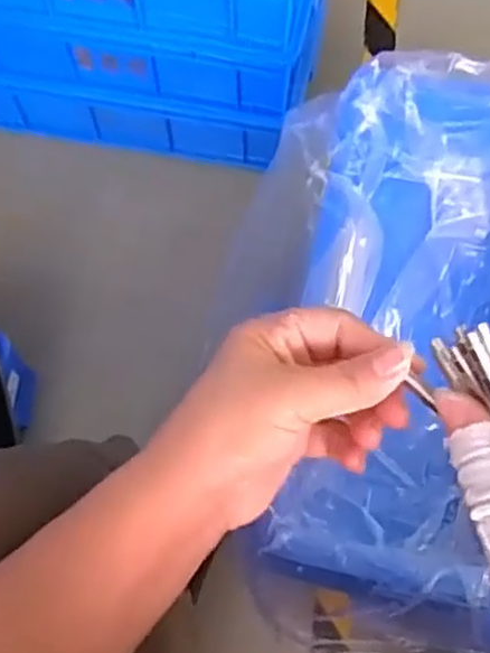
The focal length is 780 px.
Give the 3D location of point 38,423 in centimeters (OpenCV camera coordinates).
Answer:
(-26.9, 12.9, 100.4)

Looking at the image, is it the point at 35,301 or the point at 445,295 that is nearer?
the point at 445,295

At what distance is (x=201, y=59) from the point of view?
840 mm

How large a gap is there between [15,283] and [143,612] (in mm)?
696

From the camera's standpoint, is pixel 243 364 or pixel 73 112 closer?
pixel 243 364

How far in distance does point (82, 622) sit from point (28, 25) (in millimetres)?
699

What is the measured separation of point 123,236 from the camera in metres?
1.029

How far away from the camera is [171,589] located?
1.108 ft

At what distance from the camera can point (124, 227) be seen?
3.371ft

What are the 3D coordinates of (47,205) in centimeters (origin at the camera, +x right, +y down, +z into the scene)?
(-24.4, -14.5, 97.8)

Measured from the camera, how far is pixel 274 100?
2.838ft

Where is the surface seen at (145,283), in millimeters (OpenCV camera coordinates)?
(-133, -53, 1053)

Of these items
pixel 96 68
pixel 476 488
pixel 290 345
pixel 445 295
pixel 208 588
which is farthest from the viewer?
pixel 96 68

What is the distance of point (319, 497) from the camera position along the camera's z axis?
623 millimetres

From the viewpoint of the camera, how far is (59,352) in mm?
1014

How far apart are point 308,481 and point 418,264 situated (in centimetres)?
22.5

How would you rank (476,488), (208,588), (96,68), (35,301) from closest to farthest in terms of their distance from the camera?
1. (476,488)
2. (208,588)
3. (96,68)
4. (35,301)

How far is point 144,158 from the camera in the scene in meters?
1.017

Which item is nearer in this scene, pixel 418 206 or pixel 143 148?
pixel 418 206

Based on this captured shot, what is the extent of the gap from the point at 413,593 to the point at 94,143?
69.5 centimetres

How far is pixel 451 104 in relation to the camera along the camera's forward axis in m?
0.645

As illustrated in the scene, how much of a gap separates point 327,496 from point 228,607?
0.237 m

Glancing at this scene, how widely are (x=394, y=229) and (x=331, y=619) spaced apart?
0.401 metres
